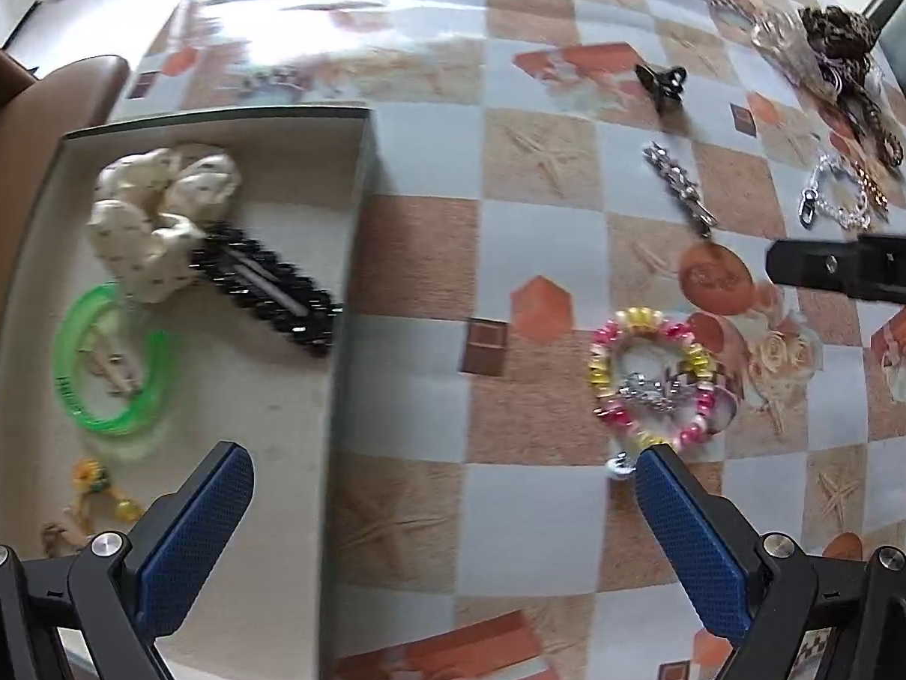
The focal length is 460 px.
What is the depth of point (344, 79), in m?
0.25
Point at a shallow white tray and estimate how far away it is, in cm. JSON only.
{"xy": [244, 652], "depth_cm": 16.2}
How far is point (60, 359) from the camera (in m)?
0.18
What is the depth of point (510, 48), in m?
0.26
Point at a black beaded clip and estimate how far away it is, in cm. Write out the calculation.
Pixel: (261, 283)
Opposite edges: (252, 313), (287, 263)
Span in pixels = √((287 - 252)² + (313 - 263)²) = 61 px
Physical span ≈ 2.7 cm
Distance from the camera = focal length × physical span / span in pixels = 460 × 2.7 / 61 = 20.4 cm
